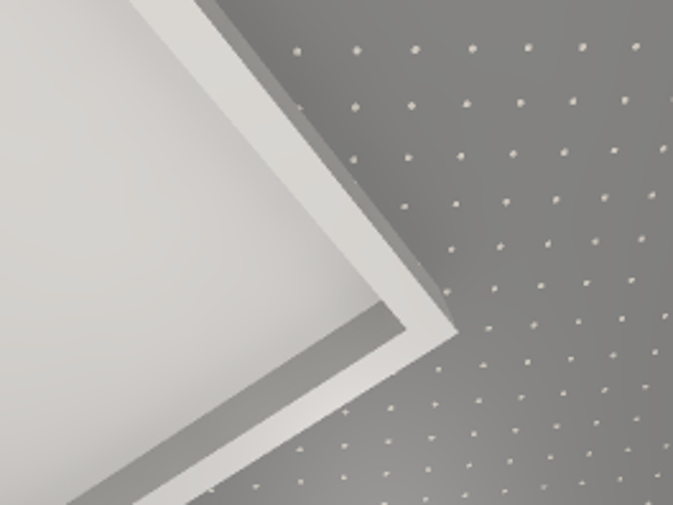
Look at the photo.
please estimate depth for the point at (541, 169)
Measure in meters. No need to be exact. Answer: It's roughly 0.15 meters from the lens.
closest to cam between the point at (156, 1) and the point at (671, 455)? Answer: The point at (156, 1) is nearer.
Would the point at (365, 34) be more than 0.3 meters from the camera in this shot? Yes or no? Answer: no
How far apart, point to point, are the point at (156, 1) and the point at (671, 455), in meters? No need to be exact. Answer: Looks like 0.16 meters.
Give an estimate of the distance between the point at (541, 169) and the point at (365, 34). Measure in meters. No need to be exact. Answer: Just about 0.04 meters.
